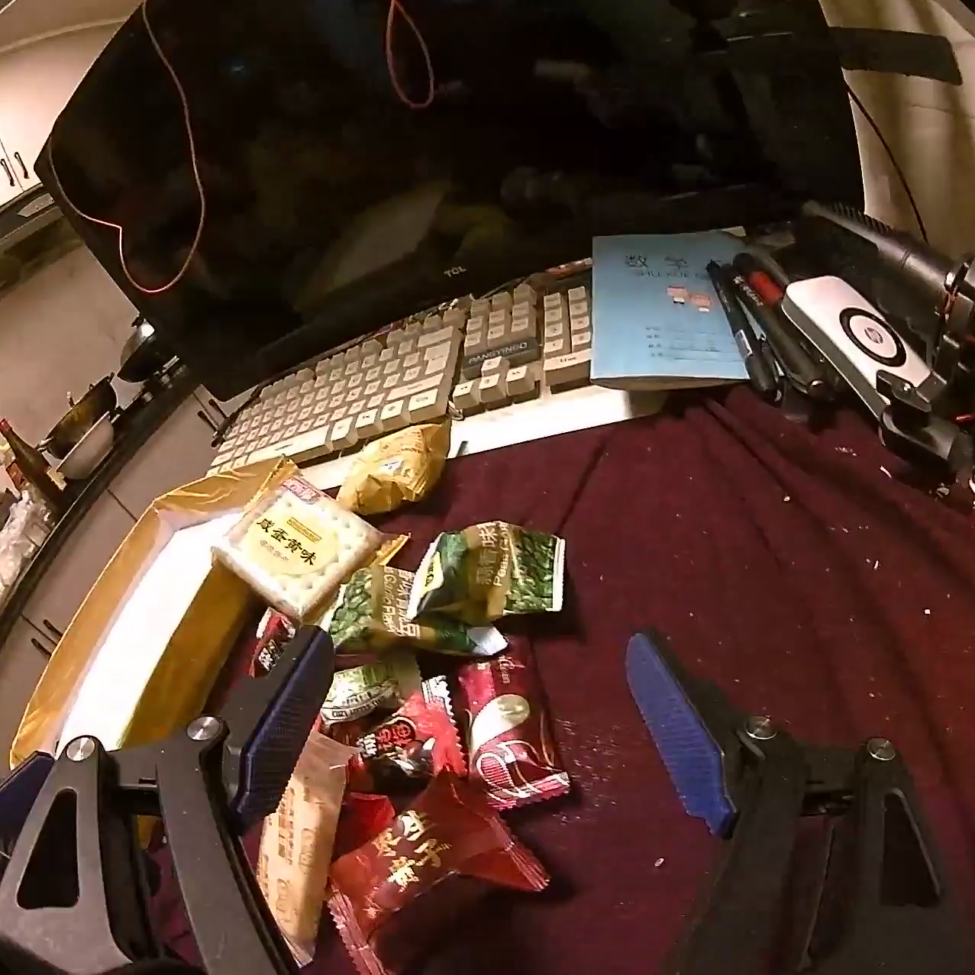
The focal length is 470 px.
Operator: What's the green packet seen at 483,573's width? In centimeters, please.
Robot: 3.9
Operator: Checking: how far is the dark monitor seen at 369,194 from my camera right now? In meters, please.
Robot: 0.314
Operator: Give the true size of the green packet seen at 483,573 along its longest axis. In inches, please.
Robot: 2.2
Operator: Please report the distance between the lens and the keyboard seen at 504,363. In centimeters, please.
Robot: 30.7
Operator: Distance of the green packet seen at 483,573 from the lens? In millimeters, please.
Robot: 180
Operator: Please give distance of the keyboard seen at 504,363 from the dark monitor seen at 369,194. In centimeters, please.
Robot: 19.0
